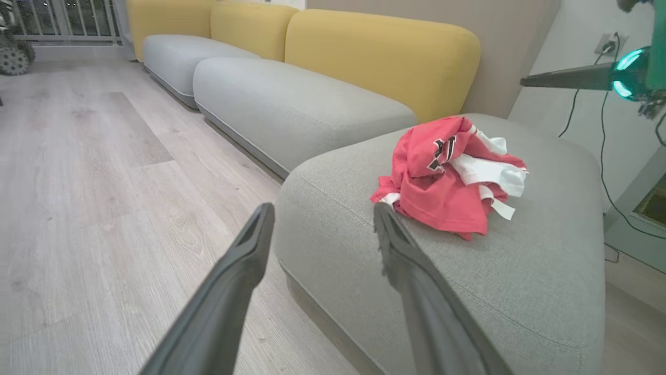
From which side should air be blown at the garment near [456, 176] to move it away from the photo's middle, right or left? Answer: left
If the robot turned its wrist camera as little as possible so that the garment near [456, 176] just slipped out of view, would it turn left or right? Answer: left
